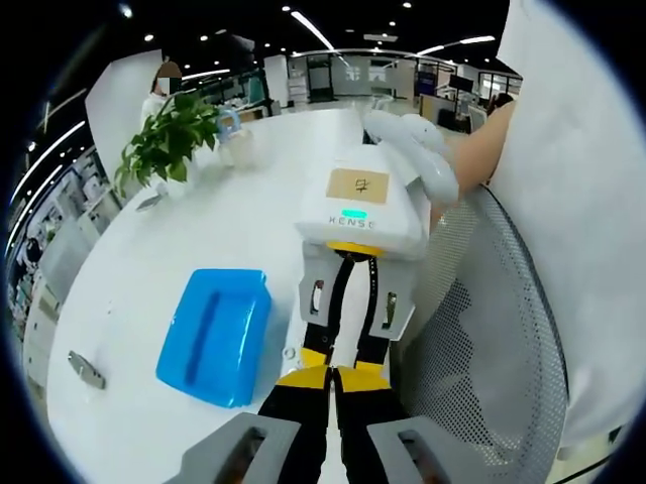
Any idea how far the surface at column 231, row 215 is from the surface at column 494, row 204? In cm, please. -> The distance is about 48.1 centimetres.
Check which of the surface at column 294, row 200 and the surface at column 366, row 93 is farther from the camera. -> That's the surface at column 366, row 93.
What is the depth value of the surface at column 482, row 376? In cm, please. -> 16.4 centimetres, roughly.
Report the depth difference of the surface at column 365, row 98 with respect to the surface at column 494, row 204. In cm, please. -> Roughly 400.3 centimetres.
Give the depth of the surface at column 231, row 215 relative to the camera. In cm, please. -> I'd estimate 43.2 centimetres.
